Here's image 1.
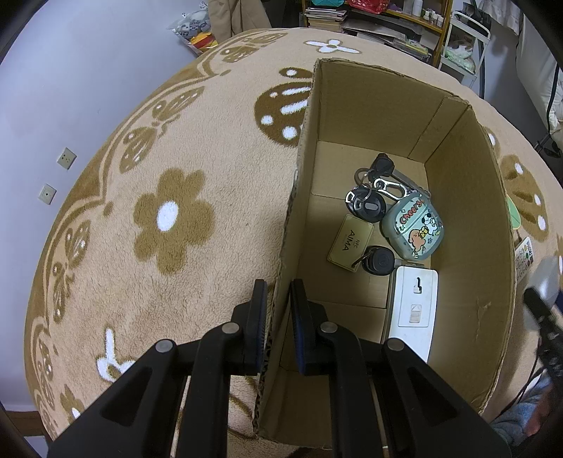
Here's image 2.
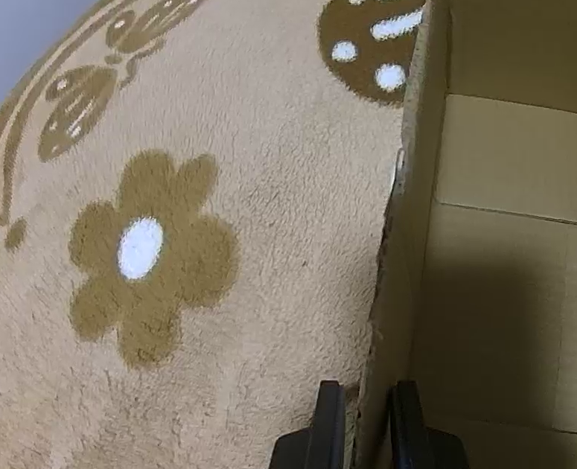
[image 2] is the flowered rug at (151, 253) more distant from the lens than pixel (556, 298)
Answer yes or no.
Yes.

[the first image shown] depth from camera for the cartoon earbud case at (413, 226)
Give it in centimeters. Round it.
I'd say 16 cm.

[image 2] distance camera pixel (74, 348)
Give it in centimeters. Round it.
The depth is 23 cm.

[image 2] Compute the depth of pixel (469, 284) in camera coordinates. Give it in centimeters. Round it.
Somewhere near 19 cm.

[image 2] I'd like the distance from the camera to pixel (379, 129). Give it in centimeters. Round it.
Roughly 23 cm from the viewpoint.

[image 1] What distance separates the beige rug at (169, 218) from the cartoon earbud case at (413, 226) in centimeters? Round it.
That's roughly 24 cm.

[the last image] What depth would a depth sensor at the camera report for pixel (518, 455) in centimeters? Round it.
I'd say 16 cm.

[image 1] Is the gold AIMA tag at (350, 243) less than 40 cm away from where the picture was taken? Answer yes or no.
Yes.

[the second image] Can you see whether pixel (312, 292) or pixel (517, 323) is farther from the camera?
That's pixel (312, 292).

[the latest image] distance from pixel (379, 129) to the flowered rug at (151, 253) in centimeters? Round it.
Approximately 14 cm.

